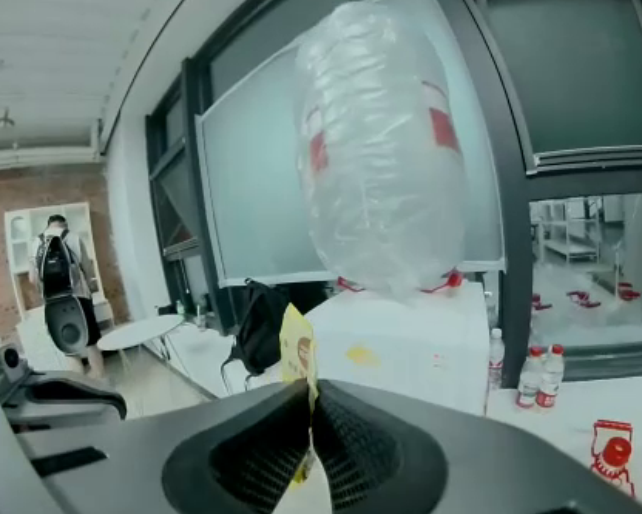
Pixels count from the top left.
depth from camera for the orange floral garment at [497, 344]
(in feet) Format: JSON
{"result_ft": null}
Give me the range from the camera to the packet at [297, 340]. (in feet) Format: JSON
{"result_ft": 0.4}
